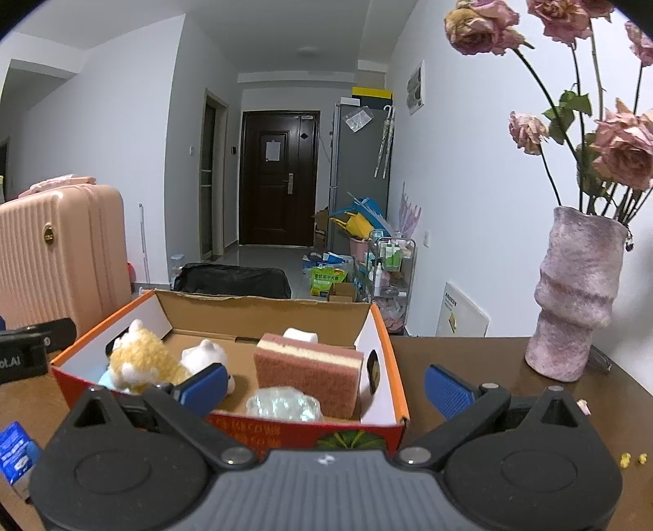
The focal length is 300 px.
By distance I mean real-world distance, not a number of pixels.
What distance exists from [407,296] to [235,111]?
11.930 ft

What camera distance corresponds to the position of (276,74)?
3461mm

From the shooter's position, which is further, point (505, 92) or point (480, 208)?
point (480, 208)

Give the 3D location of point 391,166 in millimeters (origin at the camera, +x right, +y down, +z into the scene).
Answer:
(592, -1186, 2591)

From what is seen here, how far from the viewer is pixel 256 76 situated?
346.1 cm

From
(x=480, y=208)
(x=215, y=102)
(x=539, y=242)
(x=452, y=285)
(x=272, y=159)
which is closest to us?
(x=539, y=242)

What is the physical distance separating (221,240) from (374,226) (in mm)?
2230

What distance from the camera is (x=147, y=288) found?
98.86 inches

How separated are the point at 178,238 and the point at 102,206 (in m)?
2.627

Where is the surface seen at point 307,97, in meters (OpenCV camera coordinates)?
(-0.301, -2.925, 3.805)

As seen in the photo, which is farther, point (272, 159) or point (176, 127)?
point (272, 159)

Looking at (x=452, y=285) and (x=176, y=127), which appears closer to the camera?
(x=452, y=285)

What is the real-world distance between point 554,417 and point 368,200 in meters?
2.432

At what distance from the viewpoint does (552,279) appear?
0.328m

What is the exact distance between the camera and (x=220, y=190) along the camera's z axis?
356.3cm

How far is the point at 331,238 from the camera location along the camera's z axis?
2.849m

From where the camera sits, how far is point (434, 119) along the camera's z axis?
4.709 ft

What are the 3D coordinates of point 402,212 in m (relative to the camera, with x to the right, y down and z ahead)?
(0.562, -0.623, 2.186)

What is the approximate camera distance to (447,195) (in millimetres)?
1354

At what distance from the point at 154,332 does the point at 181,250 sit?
106.49 inches

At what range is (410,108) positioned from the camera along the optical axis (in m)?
1.867

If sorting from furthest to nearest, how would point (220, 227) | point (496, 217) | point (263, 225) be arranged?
point (263, 225)
point (220, 227)
point (496, 217)

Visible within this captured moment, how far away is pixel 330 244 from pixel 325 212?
1385mm
